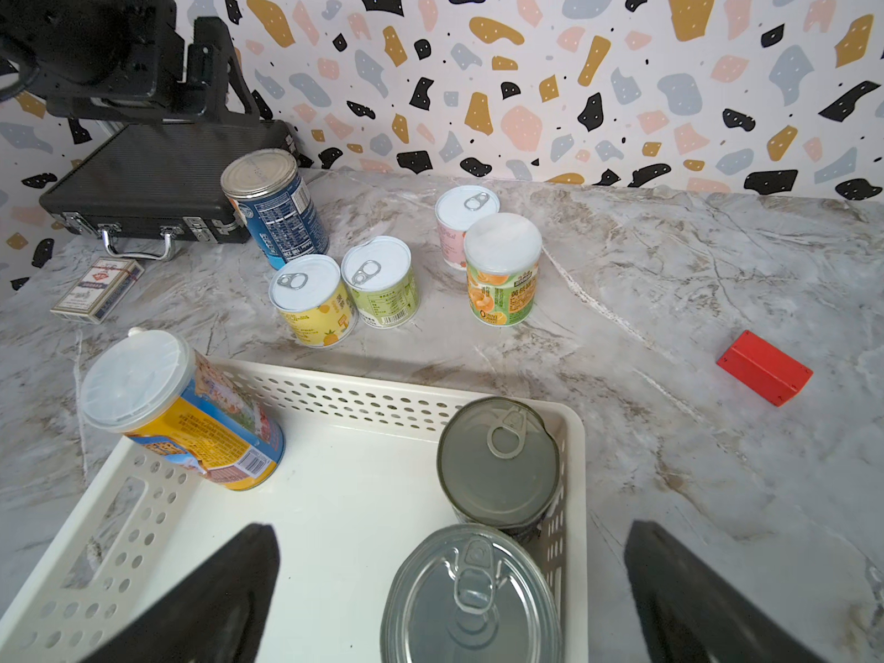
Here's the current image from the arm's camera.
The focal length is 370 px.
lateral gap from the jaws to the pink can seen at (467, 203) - 0.012 m to the right.
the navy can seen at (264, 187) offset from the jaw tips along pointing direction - 0.361 m.
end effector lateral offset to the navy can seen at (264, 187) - 0.209 m to the left.
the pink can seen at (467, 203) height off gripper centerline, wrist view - 0.016 m up.
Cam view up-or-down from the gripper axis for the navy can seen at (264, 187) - Up.
